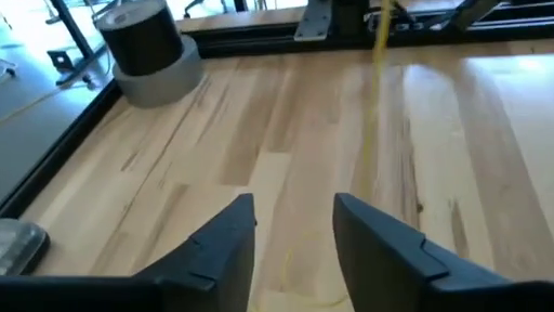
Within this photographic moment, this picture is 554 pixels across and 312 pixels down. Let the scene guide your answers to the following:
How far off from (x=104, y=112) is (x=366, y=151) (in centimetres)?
41.9

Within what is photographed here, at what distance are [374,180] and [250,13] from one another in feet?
1.698

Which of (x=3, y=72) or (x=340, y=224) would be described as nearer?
(x=340, y=224)

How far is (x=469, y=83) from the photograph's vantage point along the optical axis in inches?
18.19

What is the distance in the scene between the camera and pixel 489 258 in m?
0.291

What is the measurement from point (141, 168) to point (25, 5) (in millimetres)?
4365

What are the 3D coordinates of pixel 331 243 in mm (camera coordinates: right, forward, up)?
(49, 323, -79)

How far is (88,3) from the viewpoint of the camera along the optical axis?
312.5 centimetres

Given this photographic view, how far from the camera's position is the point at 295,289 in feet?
0.973

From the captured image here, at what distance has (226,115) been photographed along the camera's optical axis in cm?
49.8

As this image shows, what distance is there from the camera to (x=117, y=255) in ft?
1.152

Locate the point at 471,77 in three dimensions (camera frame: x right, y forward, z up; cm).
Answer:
(25.2, 47.1, 10.3)

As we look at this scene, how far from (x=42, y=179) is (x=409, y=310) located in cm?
51.1

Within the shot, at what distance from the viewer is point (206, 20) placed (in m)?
0.763

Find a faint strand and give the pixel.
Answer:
(328, 303)

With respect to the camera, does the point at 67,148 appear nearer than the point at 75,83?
Yes

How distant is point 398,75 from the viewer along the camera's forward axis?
1.642ft

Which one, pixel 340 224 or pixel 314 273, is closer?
pixel 340 224
